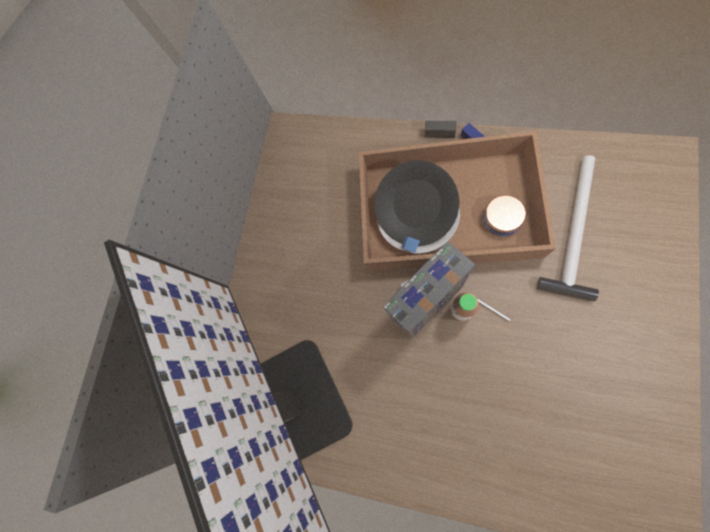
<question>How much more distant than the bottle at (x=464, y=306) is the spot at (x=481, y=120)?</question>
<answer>Around 44.6 inches.</answer>
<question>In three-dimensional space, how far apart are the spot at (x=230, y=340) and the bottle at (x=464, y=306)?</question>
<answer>Around 16.6 inches.</answer>
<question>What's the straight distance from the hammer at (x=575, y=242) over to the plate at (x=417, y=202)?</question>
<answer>Around 13.2 inches.</answer>
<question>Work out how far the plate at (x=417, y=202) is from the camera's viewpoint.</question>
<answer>Around 34.2 inches.</answer>
